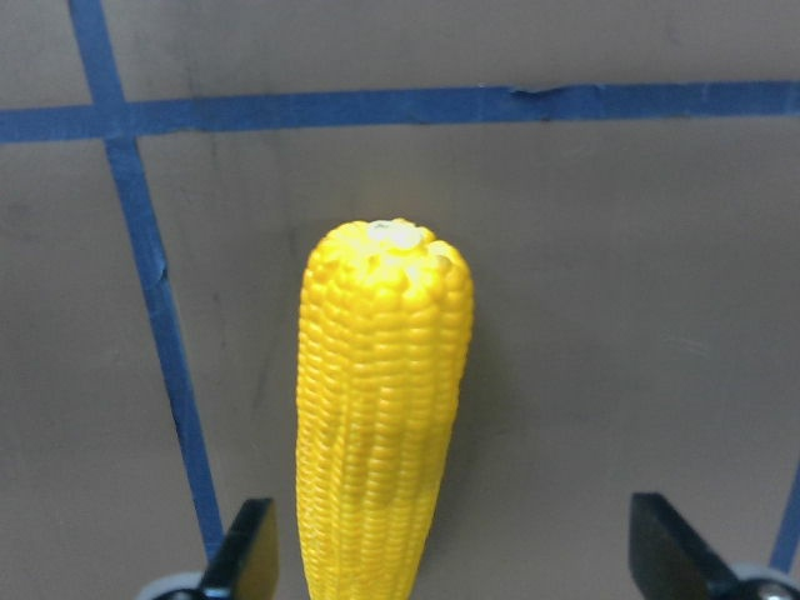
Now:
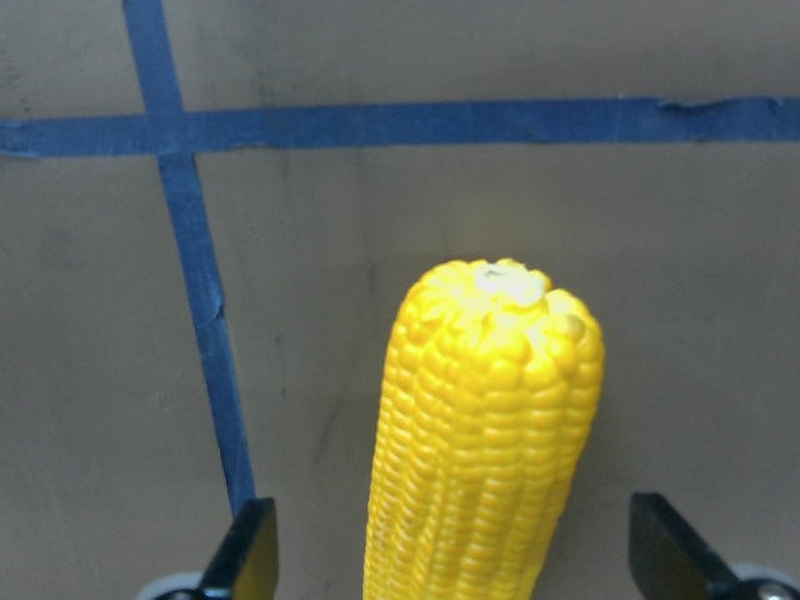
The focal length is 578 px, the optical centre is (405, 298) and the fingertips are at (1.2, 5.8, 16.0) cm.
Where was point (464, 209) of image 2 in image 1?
[364, 180]
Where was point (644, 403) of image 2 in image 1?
[524, 339]
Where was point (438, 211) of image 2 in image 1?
[343, 182]
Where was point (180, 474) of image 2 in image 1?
[136, 424]
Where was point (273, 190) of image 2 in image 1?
[204, 167]
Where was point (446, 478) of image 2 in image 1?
[349, 390]
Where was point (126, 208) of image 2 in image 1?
[79, 185]
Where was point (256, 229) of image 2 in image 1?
[192, 201]
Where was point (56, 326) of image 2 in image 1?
[20, 293]
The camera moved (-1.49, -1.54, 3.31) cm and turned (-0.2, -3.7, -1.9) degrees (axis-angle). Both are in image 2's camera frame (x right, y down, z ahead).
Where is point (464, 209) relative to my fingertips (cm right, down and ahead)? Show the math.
Match in image 1: (364, 180)
Lens distortion: small
With the camera's turn undone = (364, 180) rotated by (0.2, 3.7, 1.9) degrees = (405, 177)
Shift in x = 405 - 464 = -59 px
Pixels from centre = 405 - 405 = 0 px
Depth = (focal length * move right - pixels from centre * move ahead) / shift = (578 * (-1.49) - 0 * 3.31) / (-59) = (-861.22 - 0) / (-59) = -861.22 / (-59) = 14.6 cm
Right of the camera = (x - centre x) * depth / focal length = (464 - 405) * 14.6 / 578 = 1.5 cm
Down from the camera = (y - centre y) * depth / focal length = (209 - 298) * 14.6 / 578 = -2.2 cm
From the fingertips = (right, down, depth) - fingertips = (1.5, -2.2, 14.6) - (1.2, 5.8, 16.0) = (0.3, -8.0, -1.4) cm
If I closed now, would that point be between the fingertips? no
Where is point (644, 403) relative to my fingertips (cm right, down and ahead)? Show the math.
Match in image 1: (524, 339)
Lens distortion: small
With the camera's turn undone = (524, 339) rotated by (0.2, 3.7, 1.9) degrees = (562, 342)
Shift in x = 562 - 644 = -82 px
Pixels from centre = 562 - 405 = 157 px
Depth = (focal length * move right - pixels from centre * move ahead) / shift = (578 * (-1.49) - 157 * 3.31) / (-82) = (-861.22 - 519.67) / (-82) = -1380.89 / (-82) = 16.8 cm
Right of the camera = (x - centre x) * depth / focal length = (644 - 405) * 16.8 / 578 = 6.9 cm
Down from the camera = (y - centre y) * depth / focal length = (403 - 298) * 16.8 / 578 = 3.1 cm
From the fingertips = (right, down, depth) - fingertips = (6.9, 3.1, 16.8) - (1.2, 5.8, 16.0) = (5.7, -2.7, 0.8) cm
If I closed now, would that point be between the fingertips? no
